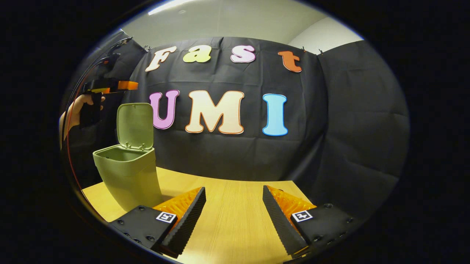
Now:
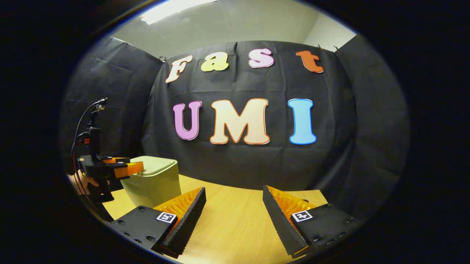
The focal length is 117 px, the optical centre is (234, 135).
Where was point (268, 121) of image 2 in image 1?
[243, 112]
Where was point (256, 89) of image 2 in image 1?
[234, 82]
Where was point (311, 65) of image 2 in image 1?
[290, 65]
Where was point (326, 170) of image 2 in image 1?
[298, 161]
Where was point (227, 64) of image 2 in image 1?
[209, 57]
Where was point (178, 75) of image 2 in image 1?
[159, 65]
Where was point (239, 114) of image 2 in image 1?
[215, 105]
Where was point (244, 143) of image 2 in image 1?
[219, 132]
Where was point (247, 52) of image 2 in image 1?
[231, 47]
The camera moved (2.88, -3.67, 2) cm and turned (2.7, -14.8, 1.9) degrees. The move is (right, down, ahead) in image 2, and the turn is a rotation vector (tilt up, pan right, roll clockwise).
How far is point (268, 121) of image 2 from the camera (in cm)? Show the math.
Same point in image 1: (243, 112)
Lens distortion: small
Without the rotation = (243, 112) rotated by (-2.7, 14.8, -1.9) degrees = (274, 116)
Shift in x = 274 − 268 = 6 px, too small to triangulate
Estimated depth ≈ 67.0 cm
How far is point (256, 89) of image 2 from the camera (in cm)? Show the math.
Same point in image 1: (234, 82)
Lens distortion: too large to triangulate
Estimated depth ≈ 68.9 cm
